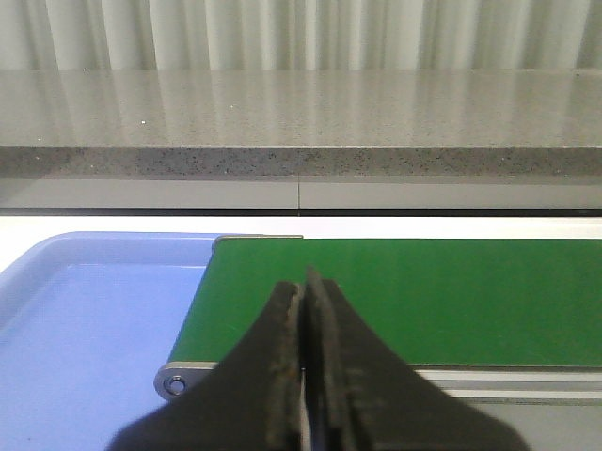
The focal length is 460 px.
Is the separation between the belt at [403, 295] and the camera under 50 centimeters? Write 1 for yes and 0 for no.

1

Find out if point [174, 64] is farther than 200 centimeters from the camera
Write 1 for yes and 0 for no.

0

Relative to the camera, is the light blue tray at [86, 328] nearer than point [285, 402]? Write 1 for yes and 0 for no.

0

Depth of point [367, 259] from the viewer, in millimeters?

About 371 millimeters.

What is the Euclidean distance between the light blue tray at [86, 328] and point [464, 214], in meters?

About 0.449 meters apart.

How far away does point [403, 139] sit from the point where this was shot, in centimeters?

I'd estimate 57.5 centimeters.

